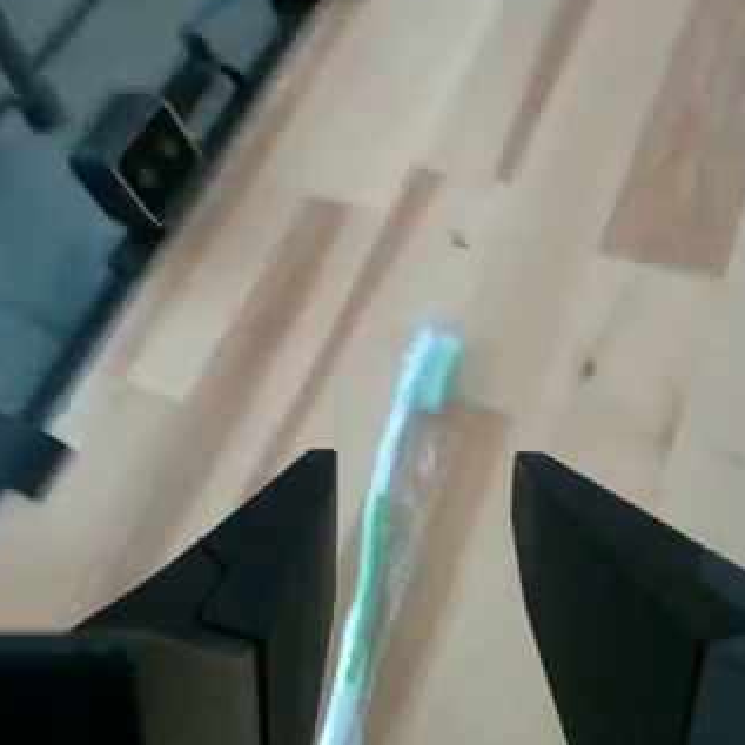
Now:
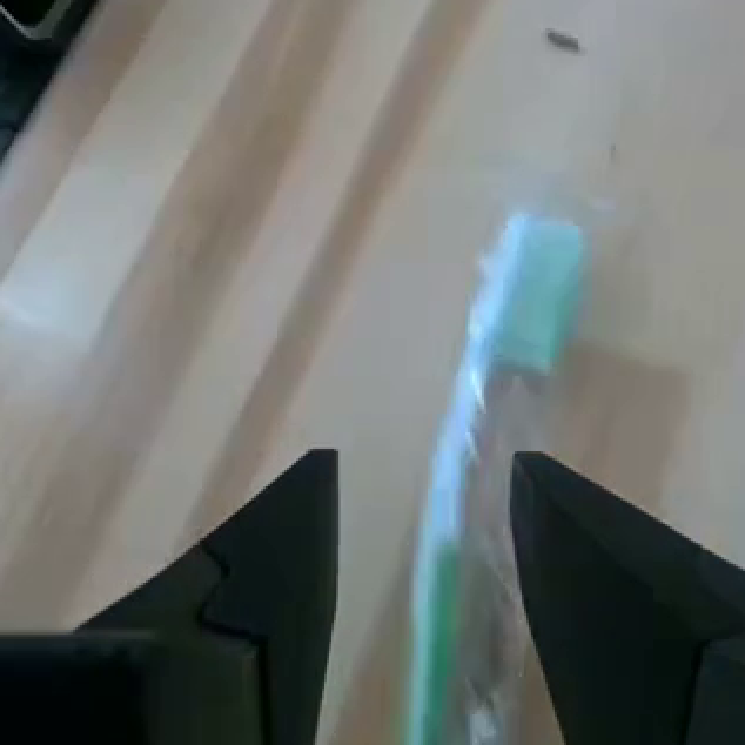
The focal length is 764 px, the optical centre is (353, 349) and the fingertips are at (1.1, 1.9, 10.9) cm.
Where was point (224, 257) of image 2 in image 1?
[267, 352]
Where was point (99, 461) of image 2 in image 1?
[191, 462]
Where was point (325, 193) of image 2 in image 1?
[324, 320]
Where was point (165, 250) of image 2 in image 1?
[230, 349]
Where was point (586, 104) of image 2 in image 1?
[468, 276]
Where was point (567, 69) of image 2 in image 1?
[460, 257]
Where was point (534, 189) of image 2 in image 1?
[437, 319]
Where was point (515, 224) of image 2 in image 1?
[425, 335]
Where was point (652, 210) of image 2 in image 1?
[497, 331]
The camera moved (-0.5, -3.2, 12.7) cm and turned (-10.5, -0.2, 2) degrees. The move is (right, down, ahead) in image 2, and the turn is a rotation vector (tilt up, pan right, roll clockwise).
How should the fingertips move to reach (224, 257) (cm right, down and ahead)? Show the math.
In image 1: (267, 352)
Lens distortion: small
Without the rotation = (267, 352) rotated by (10.5, 0.2, -2) degrees = (266, 214)
Shift in y = 214 - 257 = -43 px
Pixels from centre = 214 - 349 = -135 px
Depth = (focal length × move down - pixels from centre × move ahead) / shift = (764 × (-3.2) - (-135) × 12.7) / (-43) = (-2444.8 - (-1714.5)) / (-43) = -730.3 / (-43) = 17.0 cm
Right of the camera = (x - centre x) × depth / focal length = (224 - 353) × 17.0 / 764 = -2.9 cm
Down from the camera = (y - centre y) × depth / focal length = (257 - 349) × 17.0 / 764 = -2.0 cm
Offset = (right, down, depth) - fingertips = (-2.9, -2.0, 17.0) - (1.1, 1.9, 10.9) = (-4.0, -3.9, 6.1) cm
If I closed now, would that point be between the fingertips? no
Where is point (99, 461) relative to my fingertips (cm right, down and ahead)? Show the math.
In image 1: (191, 462)
Lens distortion: small
Without the rotation = (191, 462) rotated by (10.5, 0.2, -2) degrees = (197, 327)
Shift in y = 327 - 461 = -134 px
Pixels from centre = 327 - 349 = -22 px
Depth = (focal length × move down - pixels from centre × move ahead) / shift = (764 × (-3.2) - (-22) × 12.7) / (-134) = (-2444.8 - (-279.4)) / (-134) = -2165.4 / (-134) = 16.2 cm
Right of the camera = (x - centre x) × depth / focal length = (99 - 353) × 16.2 / 764 = -5.4 cm
Down from the camera = (y - centre y) × depth / focal length = (461 - 349) × 16.2 / 764 = 2.4 cm
Offset = (right, down, depth) - fingertips = (-5.4, 2.4, 16.2) - (1.1, 1.9, 10.9) = (-6.5, 0.5, 5.3) cm
If I closed now, would that point be between the fingertips? no
